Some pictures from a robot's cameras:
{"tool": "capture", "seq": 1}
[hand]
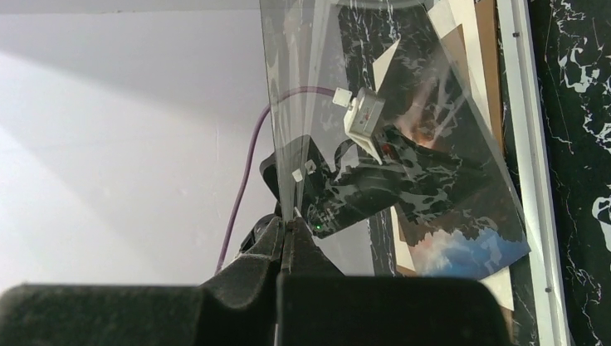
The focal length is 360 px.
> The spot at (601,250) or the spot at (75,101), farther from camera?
spot at (75,101)
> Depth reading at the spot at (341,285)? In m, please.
0.034
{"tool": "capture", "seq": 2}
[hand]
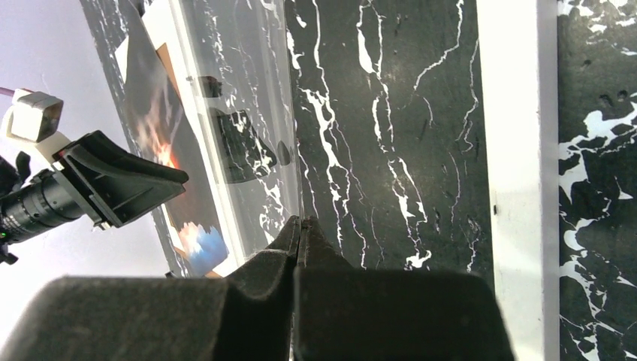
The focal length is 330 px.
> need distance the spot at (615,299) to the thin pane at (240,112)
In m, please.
0.315
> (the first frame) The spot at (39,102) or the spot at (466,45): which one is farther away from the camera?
spot at (39,102)
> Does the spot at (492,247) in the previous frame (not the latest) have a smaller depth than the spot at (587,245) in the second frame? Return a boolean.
False
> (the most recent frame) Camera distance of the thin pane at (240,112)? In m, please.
0.339
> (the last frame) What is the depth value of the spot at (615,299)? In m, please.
0.143
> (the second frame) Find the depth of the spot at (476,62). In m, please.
0.157
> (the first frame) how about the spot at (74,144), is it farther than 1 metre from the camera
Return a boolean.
False
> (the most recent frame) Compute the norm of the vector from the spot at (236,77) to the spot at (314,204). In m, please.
0.150
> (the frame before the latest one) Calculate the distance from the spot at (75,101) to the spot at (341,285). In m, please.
0.924
